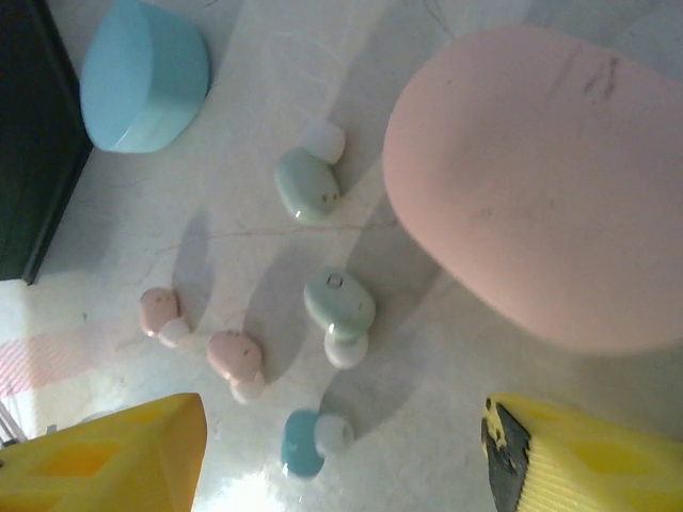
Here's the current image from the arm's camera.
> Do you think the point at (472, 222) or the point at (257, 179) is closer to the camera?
The point at (472, 222)
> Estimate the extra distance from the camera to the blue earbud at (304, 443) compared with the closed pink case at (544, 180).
64 mm
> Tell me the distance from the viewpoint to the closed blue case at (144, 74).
133 mm
